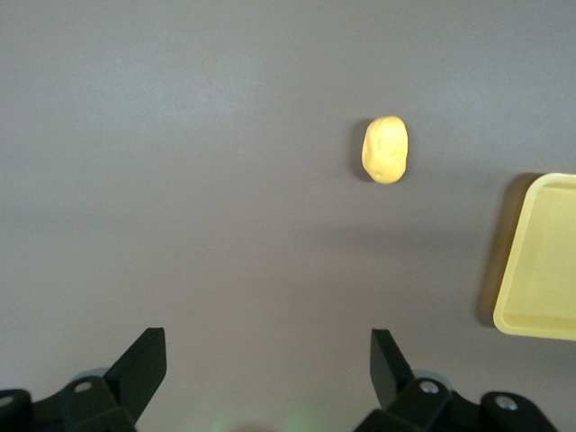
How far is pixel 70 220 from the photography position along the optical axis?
1.728ft

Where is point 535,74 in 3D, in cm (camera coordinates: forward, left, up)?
(45.0, -31.8, 19.0)

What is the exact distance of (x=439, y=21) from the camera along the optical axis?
44.2 cm

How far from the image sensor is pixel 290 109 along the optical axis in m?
0.475

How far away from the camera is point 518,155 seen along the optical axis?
18.69 inches

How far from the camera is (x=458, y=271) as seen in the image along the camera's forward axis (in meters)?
0.517

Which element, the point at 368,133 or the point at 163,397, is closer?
the point at 368,133

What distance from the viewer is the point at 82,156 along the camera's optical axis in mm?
502

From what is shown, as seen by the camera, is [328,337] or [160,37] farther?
[328,337]

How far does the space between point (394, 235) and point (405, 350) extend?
193 mm

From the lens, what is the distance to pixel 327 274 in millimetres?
529

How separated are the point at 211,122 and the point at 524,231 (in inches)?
17.96

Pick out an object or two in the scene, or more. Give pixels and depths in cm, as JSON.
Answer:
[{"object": "potato", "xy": [386, 149], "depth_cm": 43.7}]

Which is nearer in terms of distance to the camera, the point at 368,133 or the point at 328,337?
the point at 368,133

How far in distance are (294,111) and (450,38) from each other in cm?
22.0

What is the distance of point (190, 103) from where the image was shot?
478 millimetres

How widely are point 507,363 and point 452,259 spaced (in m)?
0.201

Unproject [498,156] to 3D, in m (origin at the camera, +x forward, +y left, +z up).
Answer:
(0.476, -0.286, 0.088)
